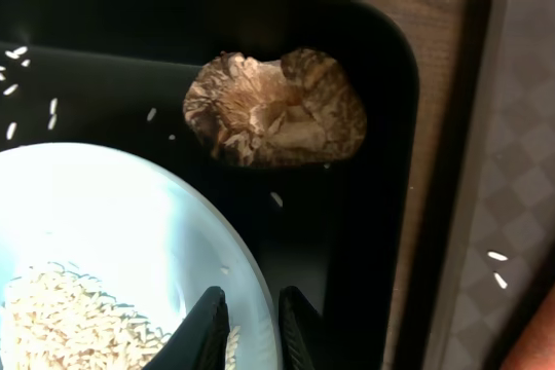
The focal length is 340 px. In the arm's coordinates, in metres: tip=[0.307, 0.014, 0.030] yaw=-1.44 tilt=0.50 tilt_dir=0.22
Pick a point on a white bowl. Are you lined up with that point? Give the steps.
White bowl: pixel (96, 226)
Going straight down, the gripper lands at: (249, 302)
Gap right in the image ~ -0.054 m
Gap up in the image ~ 0.020 m
Image right, in the arm's axes = (cos(yaw), sin(yaw)) = (cos(-1.44), sin(-1.44)) = (0.130, -0.991)
Image up, in the arm's axes = (-sin(yaw), cos(yaw)) = (0.991, 0.130)
Move = gap right * image right + gap up * image up = -0.054 * (0.130, -0.991) + 0.020 * (0.991, 0.130) = (0.013, 0.056) m
Target = tip + move = (0.307, 0.014) + (0.013, 0.056) = (0.320, 0.070) m
Length of the move = sqrt(0.013**2 + 0.056**2) = 0.057 m
Lined up (within 0.02 m)? 0.057 >= 0.02, so no
